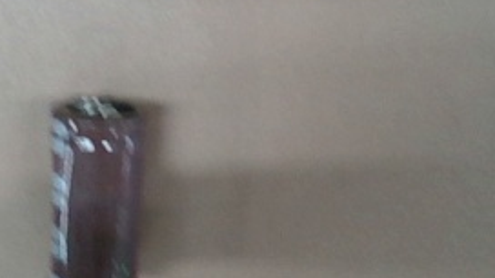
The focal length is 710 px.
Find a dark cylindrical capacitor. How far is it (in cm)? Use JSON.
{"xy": [97, 204], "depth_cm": 21.0}
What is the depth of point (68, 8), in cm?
22.0
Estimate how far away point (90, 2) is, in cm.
21.9
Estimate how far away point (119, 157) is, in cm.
20.8
